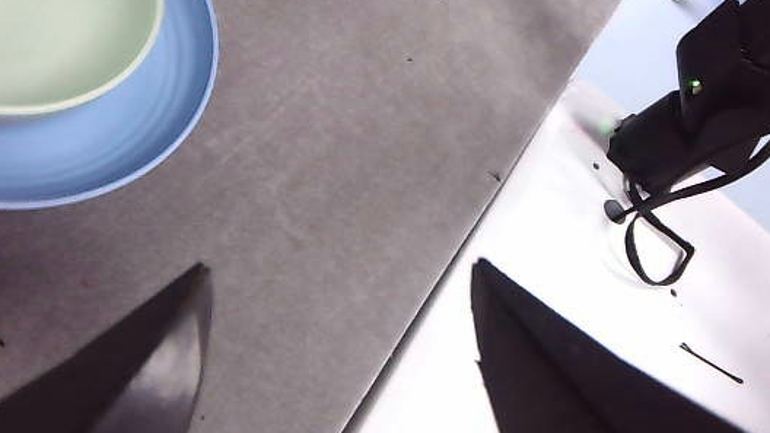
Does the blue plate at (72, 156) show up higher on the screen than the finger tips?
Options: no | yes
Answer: yes
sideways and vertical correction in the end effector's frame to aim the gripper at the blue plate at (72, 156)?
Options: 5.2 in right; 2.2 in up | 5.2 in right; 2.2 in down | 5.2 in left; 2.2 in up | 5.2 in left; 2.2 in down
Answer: 5.2 in left; 2.2 in down
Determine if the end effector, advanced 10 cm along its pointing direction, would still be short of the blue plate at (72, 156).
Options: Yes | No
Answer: Yes
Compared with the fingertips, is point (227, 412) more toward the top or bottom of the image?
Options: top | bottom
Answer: bottom
